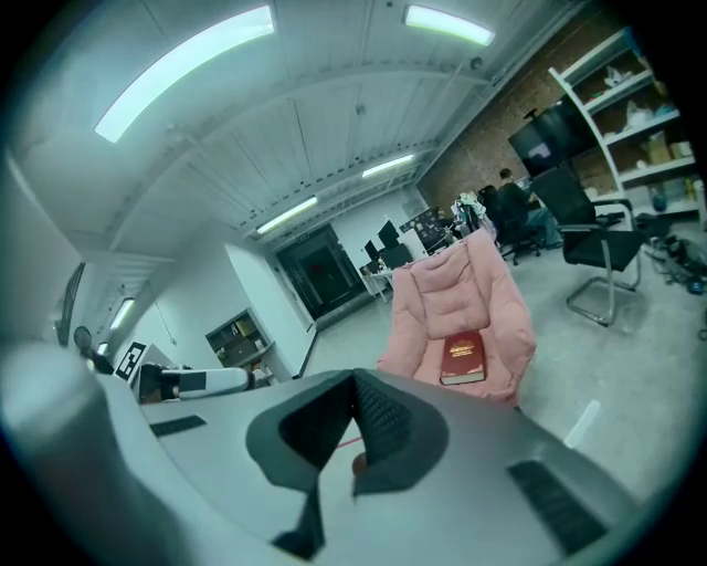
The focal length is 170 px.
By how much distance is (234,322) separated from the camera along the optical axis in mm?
2011

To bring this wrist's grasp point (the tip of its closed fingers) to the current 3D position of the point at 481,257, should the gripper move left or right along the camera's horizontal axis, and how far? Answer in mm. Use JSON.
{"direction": "right", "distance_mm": 630}

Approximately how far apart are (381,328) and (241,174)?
3.00 meters

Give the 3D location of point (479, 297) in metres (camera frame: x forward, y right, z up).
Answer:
(0.728, 0.631, -0.057)

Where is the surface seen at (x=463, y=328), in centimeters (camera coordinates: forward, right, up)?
(76.2, 56.0, -21.9)

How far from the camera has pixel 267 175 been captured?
195.6 cm

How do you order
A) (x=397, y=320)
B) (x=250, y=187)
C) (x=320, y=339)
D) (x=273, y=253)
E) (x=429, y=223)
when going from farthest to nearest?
(x=273, y=253) → (x=320, y=339) → (x=250, y=187) → (x=429, y=223) → (x=397, y=320)

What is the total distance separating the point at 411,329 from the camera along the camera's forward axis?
0.82m

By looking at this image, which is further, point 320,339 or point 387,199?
point 387,199

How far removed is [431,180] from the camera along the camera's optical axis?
12.505 ft

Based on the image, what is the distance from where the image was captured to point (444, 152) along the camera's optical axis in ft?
9.59

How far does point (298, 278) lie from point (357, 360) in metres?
2.97

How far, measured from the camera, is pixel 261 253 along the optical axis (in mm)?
3333

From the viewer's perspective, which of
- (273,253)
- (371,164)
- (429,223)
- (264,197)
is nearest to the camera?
(429,223)

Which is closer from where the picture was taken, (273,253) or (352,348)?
(352,348)

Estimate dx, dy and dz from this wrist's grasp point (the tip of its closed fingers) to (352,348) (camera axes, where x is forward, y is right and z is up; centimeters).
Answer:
(240.2, -2.9, -91.7)

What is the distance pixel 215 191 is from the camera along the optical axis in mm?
1608

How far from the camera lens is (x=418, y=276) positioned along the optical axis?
0.99 meters

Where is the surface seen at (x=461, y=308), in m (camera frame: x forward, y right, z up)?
(0.814, 0.576, -0.122)

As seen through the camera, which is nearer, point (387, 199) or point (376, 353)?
point (376, 353)

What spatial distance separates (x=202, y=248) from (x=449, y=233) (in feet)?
10.55

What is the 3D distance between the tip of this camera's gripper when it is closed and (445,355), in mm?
706

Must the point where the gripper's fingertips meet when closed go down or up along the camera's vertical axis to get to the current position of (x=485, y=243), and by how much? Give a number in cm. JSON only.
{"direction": "up", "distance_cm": 26.7}

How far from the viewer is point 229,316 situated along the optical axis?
2005 millimetres

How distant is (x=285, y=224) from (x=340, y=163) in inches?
69.87

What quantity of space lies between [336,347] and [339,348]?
0.14m

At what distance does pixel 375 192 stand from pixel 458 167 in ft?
7.21
